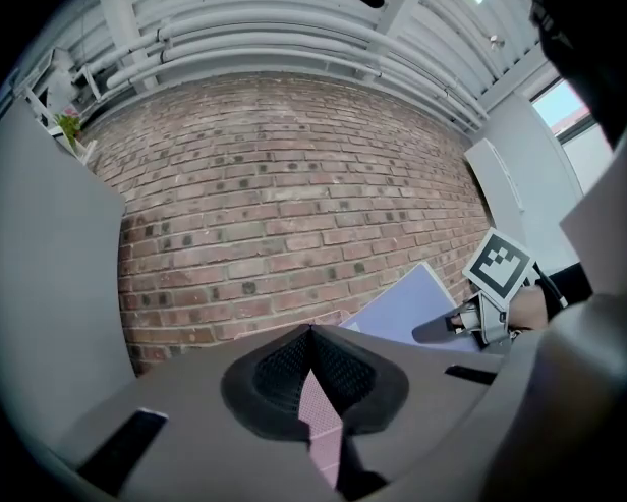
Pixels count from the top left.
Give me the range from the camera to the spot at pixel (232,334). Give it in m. Roughly 0.391 m.
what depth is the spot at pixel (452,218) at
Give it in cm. Roughly 71.9 cm.
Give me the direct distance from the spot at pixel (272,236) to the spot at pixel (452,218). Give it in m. Roughly 1.000 m.
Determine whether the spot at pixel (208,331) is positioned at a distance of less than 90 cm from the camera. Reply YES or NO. YES.
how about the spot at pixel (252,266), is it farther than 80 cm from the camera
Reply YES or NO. NO.
